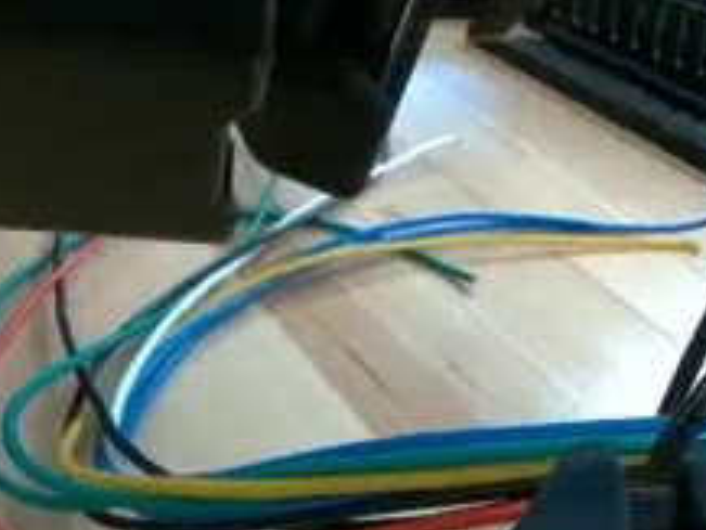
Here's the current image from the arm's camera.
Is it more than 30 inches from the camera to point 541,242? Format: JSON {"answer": false}
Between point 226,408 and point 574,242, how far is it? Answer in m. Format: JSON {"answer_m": 0.131}
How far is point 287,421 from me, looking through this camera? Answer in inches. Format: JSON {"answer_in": 8.6}
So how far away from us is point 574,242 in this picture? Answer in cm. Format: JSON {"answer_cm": 30.8}
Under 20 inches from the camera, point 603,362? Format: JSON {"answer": true}
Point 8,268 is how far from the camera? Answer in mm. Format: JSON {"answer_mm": 263}
